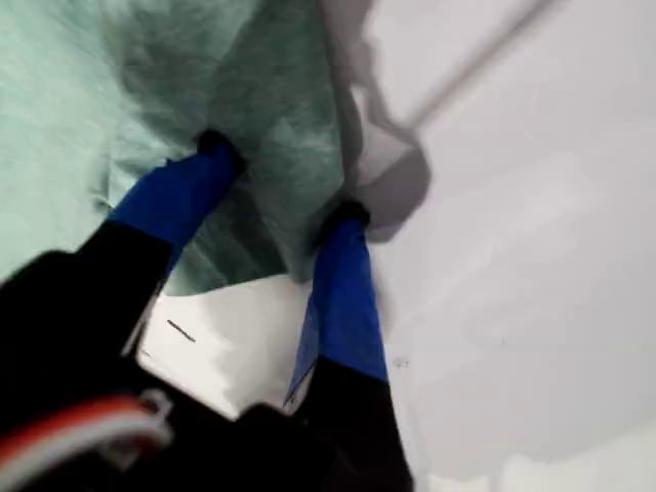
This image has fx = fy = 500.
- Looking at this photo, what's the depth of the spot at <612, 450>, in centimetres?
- Looks like 22 centimetres.
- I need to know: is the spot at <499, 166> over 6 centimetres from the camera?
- yes
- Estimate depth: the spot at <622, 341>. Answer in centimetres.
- It's about 18 centimetres away.
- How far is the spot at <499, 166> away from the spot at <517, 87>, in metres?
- The distance is about 0.02 metres.
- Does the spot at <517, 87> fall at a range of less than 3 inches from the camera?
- no
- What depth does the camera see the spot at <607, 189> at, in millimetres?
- It's about 139 millimetres away.
